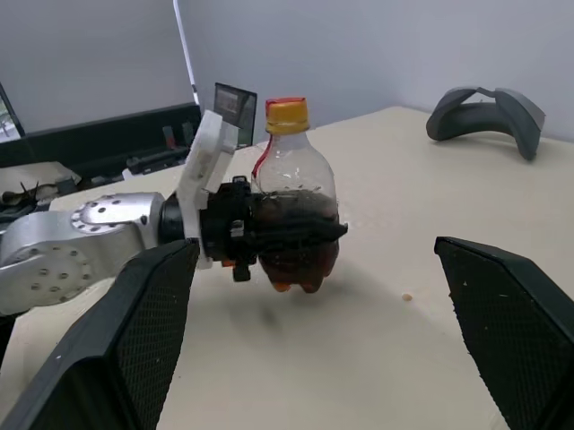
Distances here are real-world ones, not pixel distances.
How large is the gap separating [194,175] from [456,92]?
0.520 m

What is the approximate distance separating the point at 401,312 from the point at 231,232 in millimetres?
167

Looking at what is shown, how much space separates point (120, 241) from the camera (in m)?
0.247

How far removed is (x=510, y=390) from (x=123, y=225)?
236 millimetres

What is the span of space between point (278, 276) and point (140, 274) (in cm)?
22.6

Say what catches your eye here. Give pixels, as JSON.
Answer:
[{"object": "bottle", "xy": [291, 192]}]

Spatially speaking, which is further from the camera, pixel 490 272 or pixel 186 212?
pixel 186 212

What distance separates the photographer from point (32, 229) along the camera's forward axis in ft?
0.780

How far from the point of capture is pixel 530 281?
0.068 m

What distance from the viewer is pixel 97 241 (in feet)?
0.788

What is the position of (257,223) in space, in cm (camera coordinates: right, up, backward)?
(-1.6, -0.5, -26.8)

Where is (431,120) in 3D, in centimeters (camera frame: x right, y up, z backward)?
(26.9, 17.1, -62.1)

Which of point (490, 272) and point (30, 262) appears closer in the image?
point (490, 272)

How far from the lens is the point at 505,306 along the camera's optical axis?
0.071 metres

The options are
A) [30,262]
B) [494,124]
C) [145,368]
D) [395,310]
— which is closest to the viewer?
[145,368]

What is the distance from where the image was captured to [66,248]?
0.234 metres

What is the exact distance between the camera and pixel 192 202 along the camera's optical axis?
0.249 m

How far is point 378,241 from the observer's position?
15.93 inches
